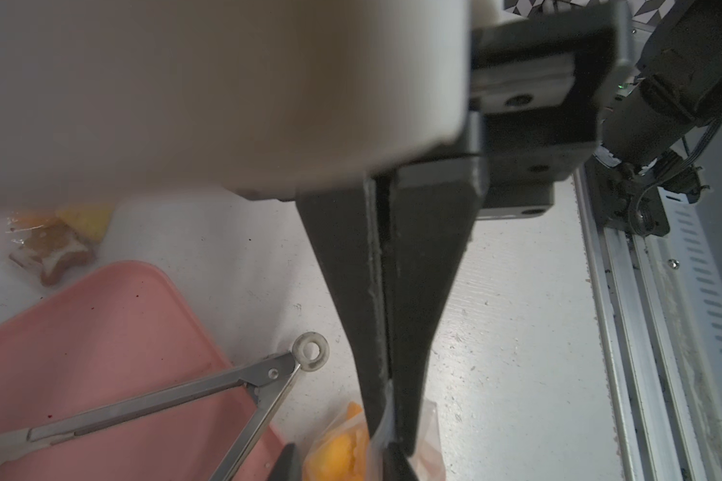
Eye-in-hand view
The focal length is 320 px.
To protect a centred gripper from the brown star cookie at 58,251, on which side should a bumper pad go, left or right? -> Left
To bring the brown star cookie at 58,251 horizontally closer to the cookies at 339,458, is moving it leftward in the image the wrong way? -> Yes
